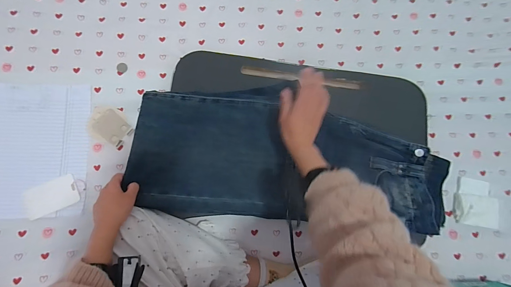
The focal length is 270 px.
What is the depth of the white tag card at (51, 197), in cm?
56.7
